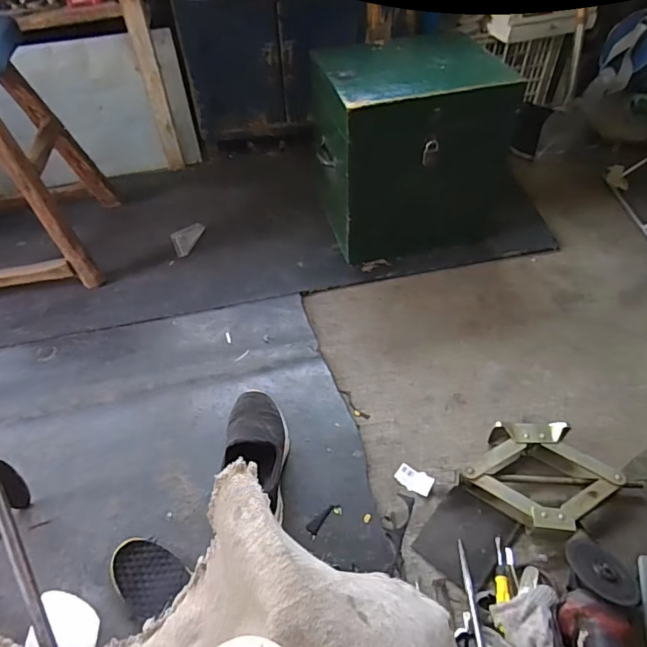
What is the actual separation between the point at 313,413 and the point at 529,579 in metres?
0.404

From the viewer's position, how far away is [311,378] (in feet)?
3.022

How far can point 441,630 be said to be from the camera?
1.344 feet

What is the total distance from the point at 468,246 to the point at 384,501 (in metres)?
0.601

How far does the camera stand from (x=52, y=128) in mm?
1022

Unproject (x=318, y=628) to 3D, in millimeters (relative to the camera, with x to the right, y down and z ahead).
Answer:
(-3, 182, 295)

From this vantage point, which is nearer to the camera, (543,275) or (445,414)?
(445,414)

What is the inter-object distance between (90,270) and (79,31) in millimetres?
522

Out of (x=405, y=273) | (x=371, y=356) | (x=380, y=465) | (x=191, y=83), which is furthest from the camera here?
(x=191, y=83)

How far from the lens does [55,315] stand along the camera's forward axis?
1015 mm

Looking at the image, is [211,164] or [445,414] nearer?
[445,414]

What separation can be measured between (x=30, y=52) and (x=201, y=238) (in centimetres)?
51.1

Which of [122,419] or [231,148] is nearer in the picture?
[122,419]

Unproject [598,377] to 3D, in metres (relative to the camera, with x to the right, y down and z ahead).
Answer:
(0.497, 0.098, 0.895)

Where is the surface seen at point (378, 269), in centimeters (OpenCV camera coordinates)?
(12.2, -11.9, 108.9)

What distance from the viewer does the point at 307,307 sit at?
103.3 centimetres

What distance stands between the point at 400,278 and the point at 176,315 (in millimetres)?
475

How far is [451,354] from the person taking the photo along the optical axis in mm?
952

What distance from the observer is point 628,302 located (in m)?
0.978

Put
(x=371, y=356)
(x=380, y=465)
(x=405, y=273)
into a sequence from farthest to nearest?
(x=405, y=273)
(x=371, y=356)
(x=380, y=465)

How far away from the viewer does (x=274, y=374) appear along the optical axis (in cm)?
93.1

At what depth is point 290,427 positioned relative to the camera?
0.859m

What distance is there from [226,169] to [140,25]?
0.381 meters
